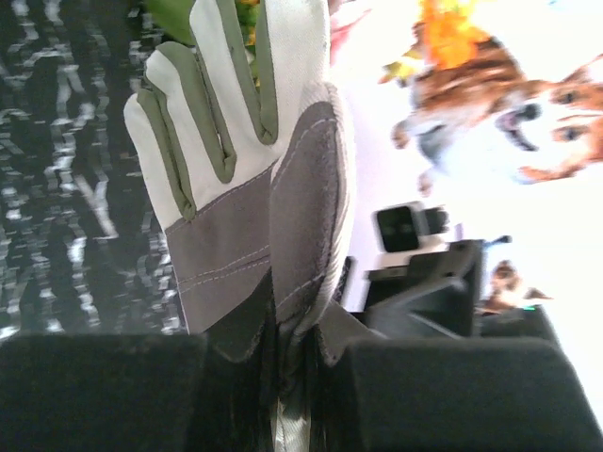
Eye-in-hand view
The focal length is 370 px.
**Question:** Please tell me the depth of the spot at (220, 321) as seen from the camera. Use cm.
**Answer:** 9.0 cm.

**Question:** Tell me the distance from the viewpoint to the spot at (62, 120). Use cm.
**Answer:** 39.9 cm.

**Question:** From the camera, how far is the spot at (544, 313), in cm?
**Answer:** 28.4 cm.

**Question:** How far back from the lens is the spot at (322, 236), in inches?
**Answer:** 3.6 in.

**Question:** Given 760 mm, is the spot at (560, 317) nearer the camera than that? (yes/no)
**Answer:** Yes.

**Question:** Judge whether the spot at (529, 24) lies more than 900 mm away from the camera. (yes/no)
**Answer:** No.

